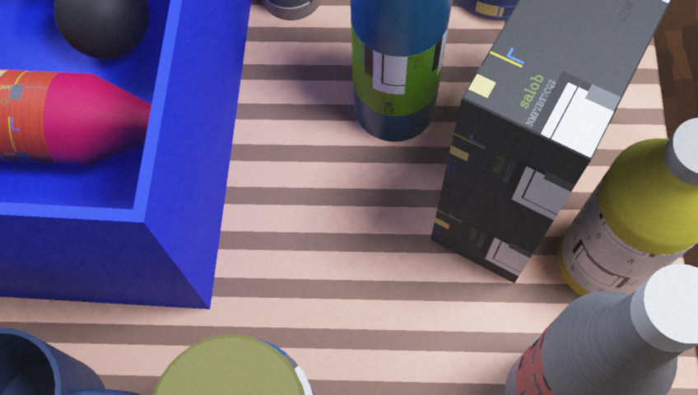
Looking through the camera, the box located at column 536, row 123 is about 14.1 in away.
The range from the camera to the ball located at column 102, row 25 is 21.8 in.
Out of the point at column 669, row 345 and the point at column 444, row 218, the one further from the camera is the point at column 444, row 218.
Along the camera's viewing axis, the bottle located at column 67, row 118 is 20.5 in out.
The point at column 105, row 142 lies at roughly 21.0 in from the camera.
